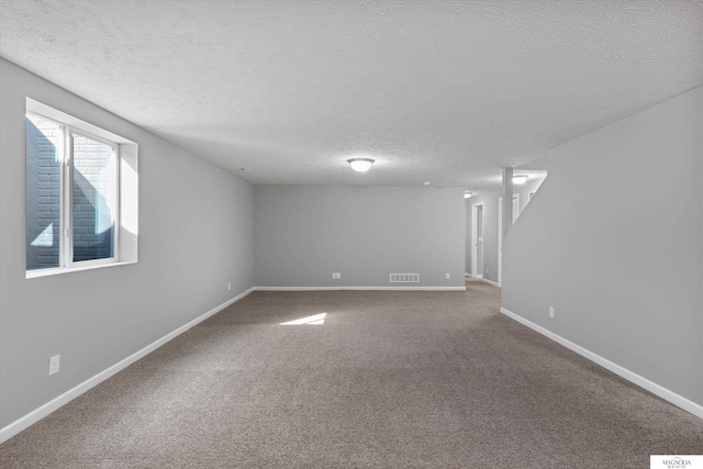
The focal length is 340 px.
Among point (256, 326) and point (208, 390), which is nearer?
point (208, 390)

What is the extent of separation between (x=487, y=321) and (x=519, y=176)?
9.66 ft

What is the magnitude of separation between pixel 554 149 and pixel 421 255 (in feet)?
12.9

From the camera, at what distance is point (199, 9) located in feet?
5.28

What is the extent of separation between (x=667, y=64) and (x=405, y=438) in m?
2.83

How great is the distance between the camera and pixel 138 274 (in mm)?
3443

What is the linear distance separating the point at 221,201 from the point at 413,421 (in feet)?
15.2

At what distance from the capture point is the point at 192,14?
65.0 inches

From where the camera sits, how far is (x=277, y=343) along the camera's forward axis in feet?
13.0

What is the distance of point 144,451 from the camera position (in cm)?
194

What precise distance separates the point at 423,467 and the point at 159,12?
106 inches

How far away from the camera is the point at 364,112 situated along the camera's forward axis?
301cm

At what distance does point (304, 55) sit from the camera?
204 centimetres

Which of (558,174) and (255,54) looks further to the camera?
(558,174)

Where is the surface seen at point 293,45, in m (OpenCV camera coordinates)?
(-0.33, -1.08, 1.93)

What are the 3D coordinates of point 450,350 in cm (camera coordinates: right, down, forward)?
(109, 127, 368)

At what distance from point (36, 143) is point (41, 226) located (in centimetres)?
64

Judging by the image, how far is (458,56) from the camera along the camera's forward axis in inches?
79.7

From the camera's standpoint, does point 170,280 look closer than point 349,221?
Yes

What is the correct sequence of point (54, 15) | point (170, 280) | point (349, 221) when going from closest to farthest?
point (54, 15) → point (170, 280) → point (349, 221)

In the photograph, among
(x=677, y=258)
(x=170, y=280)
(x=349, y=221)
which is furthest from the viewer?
(x=349, y=221)

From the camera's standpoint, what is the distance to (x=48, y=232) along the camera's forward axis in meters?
2.60

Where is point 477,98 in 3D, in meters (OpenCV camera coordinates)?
(0.99, -1.08, 2.66)
